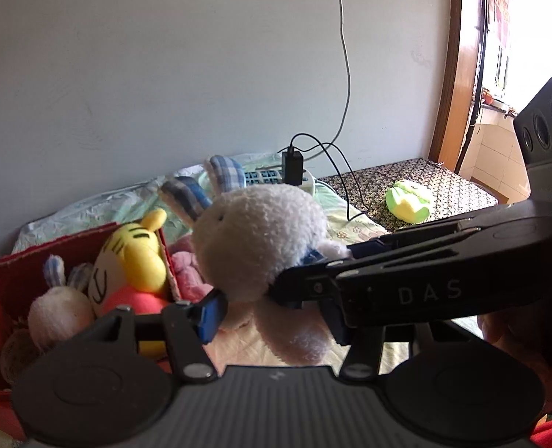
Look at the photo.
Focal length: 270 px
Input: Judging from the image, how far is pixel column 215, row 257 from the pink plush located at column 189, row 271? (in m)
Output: 0.210 m
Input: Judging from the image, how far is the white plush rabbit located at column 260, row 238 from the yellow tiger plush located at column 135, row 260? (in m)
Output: 0.138 m
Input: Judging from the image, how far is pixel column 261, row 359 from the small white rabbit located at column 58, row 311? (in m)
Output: 0.221 m
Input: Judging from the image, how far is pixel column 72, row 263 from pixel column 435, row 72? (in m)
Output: 1.406 m
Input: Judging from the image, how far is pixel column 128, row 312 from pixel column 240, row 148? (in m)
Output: 0.697 m
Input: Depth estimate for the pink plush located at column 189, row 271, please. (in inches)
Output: 12.4 in
